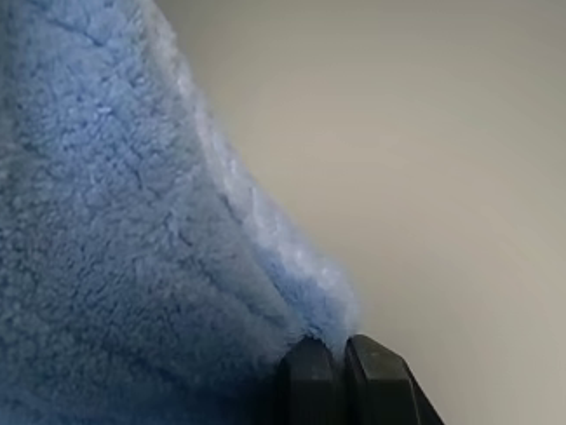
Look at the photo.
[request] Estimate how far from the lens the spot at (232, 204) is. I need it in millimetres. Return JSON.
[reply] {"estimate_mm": 98}
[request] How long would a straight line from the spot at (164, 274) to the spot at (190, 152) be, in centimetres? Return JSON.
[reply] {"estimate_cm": 1.7}
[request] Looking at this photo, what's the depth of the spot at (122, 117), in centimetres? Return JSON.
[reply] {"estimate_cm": 8.8}
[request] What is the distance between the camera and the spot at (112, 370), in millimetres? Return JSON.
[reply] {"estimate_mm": 99}
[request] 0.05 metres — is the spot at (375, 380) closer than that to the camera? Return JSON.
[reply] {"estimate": false}
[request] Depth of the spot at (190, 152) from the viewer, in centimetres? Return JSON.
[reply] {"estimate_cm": 9.3}
